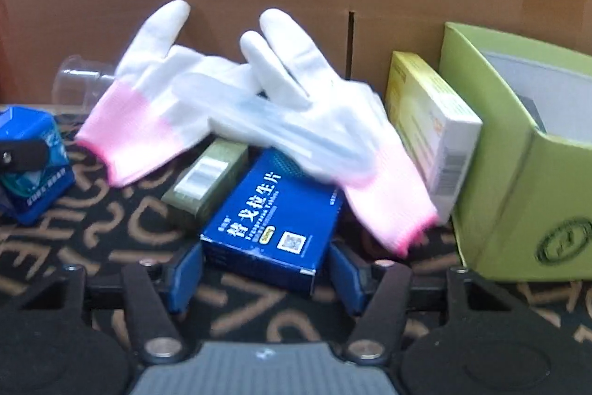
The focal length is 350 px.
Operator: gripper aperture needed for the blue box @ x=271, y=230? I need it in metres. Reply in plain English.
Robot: The blue box @ x=271, y=230 is roughly 0.054 metres across.
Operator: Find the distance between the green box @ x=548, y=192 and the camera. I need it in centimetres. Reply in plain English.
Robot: The estimated depth of the green box @ x=548, y=192 from the camera is 11.2 centimetres.
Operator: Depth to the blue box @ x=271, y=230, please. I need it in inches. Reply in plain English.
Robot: The z-distance from the camera to the blue box @ x=271, y=230 is 6.3 inches.
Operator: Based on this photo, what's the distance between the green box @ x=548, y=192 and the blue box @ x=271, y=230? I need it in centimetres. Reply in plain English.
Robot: Measured in 3D, the distance from the green box @ x=548, y=192 to the blue box @ x=271, y=230 is 12.5 centimetres.
